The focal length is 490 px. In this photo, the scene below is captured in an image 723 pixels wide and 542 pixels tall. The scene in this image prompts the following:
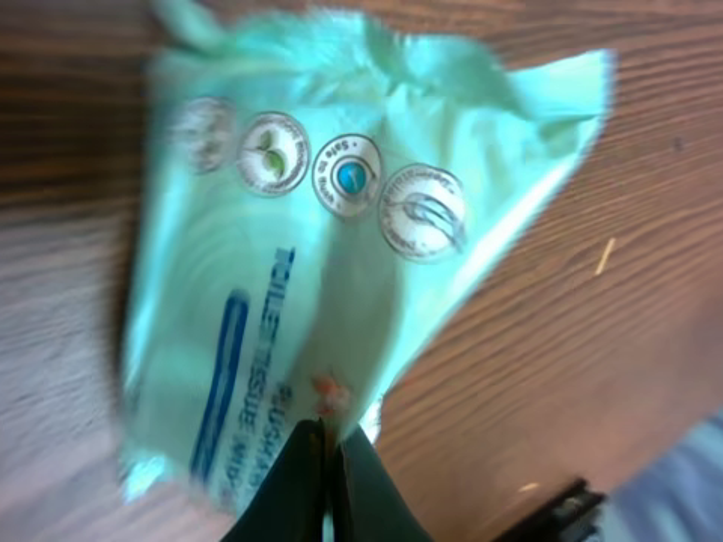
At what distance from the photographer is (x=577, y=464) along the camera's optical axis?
1.133ft

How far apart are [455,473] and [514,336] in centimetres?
7.9

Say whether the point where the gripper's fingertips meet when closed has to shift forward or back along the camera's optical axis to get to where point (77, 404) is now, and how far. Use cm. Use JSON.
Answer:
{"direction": "forward", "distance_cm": 2.4}

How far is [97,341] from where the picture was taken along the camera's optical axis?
11.6 centimetres

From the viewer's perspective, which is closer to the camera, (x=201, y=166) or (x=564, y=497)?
(x=201, y=166)

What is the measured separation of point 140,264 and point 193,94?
0.042m

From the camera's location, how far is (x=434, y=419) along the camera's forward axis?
0.711 ft

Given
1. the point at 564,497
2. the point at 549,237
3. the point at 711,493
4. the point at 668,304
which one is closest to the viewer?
the point at 549,237

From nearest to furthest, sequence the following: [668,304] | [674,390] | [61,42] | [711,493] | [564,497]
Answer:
[61,42]
[668,304]
[564,497]
[674,390]
[711,493]

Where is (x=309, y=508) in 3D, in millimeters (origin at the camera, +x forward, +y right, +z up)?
(62, -7, -31)

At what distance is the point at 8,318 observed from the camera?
0.102 m

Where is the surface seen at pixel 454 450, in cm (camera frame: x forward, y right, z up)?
(23.9, 4.4, -8.7)

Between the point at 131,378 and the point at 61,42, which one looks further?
the point at 131,378

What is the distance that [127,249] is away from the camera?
4.37 inches

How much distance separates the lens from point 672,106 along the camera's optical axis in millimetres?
228

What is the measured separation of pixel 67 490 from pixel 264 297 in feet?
0.276

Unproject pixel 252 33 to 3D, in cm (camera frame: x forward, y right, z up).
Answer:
(10.6, -2.4, 5.3)

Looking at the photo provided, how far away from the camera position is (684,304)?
13.24 inches

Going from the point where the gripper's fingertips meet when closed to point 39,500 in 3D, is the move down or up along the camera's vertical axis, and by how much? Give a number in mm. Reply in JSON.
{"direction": "down", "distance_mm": 27}

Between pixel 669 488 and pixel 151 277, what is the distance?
828 mm

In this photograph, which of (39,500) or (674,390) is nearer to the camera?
(39,500)

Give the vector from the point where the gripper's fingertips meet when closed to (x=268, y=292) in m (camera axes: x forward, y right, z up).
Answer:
(0.007, -0.013, 0.030)

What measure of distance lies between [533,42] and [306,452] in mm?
148

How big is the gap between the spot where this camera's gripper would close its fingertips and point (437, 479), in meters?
0.167

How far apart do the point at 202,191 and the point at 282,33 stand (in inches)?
1.62

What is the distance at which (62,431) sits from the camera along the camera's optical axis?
4.70 inches

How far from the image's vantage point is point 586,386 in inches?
11.73
